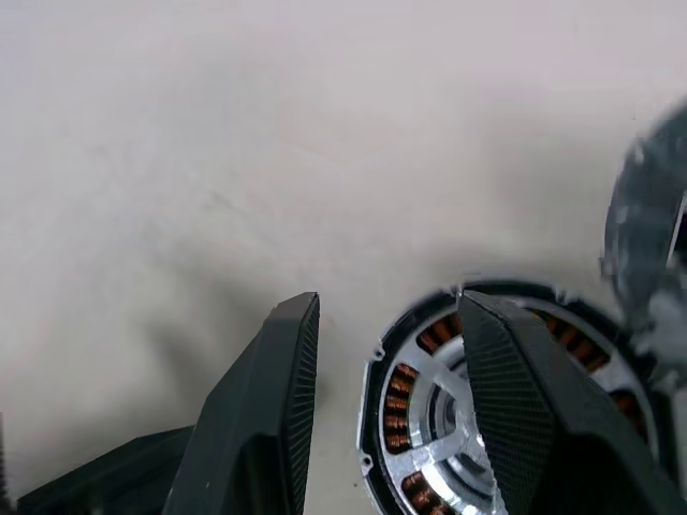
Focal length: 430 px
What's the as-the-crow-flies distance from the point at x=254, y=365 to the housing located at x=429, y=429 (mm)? The distance of the point at x=254, y=365 from the housing located at x=429, y=429 is about 73 millimeters.
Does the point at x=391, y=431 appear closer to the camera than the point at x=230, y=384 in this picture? no
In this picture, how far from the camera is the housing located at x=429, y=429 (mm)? From the look of it, the housing located at x=429, y=429 is 121 millimeters from the camera.
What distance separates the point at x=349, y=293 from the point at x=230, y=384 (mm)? The real-world distance between the point at x=349, y=293 and the point at x=230, y=384 is approximately 115 millimeters.
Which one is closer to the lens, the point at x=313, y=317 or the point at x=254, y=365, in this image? Comparing the point at x=313, y=317 and the point at x=254, y=365, the smaller distance from the camera belongs to the point at x=254, y=365.
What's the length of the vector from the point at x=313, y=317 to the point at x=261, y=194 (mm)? Measured in 3D, the distance from the point at x=313, y=317 to the point at x=261, y=194 is 132 millimeters.
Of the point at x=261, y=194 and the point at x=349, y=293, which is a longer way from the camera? Given the point at x=261, y=194 and the point at x=349, y=293, the farther one from the lens is the point at x=261, y=194.
